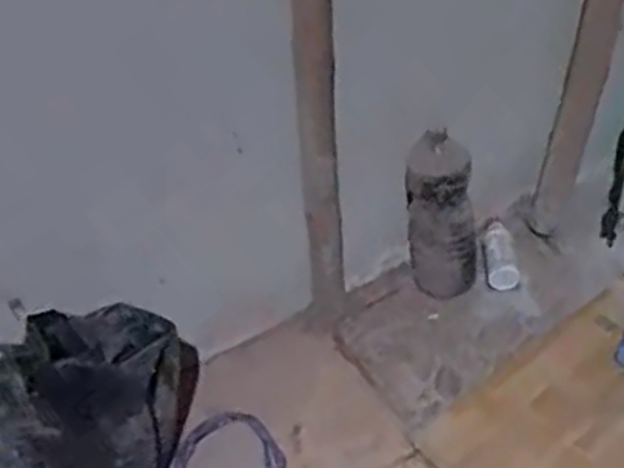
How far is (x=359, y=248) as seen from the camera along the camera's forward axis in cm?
148.3

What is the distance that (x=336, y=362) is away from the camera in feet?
4.493

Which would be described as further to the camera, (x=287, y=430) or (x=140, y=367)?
(x=287, y=430)

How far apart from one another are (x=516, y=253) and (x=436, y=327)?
0.617 feet

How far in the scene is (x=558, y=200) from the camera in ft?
4.938

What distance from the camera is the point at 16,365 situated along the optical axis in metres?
1.072

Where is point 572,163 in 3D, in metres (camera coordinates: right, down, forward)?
(0.441, -0.119, 1.486)

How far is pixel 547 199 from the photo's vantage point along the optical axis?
4.932ft

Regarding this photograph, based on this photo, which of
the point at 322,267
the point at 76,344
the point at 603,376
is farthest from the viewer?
the point at 322,267

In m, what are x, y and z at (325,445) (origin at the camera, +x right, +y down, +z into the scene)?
(0.021, 0.298, 1.276)

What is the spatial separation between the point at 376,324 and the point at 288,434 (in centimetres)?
22.4

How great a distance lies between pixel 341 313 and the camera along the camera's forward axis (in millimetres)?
1415

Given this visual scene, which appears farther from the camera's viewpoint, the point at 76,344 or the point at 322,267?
the point at 322,267

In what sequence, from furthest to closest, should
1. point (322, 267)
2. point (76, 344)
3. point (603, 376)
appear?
point (322, 267) → point (603, 376) → point (76, 344)

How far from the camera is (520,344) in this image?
1.323m

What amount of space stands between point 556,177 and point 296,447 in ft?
2.062

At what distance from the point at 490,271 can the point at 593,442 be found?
1.111 ft

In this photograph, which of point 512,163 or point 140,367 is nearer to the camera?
point 140,367

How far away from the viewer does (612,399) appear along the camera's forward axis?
4.002ft

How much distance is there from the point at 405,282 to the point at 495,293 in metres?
0.145

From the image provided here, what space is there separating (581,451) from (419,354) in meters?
0.293

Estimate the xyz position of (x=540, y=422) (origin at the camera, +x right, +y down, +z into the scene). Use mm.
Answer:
(313, 261, 1208)

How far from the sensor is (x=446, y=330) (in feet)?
4.502
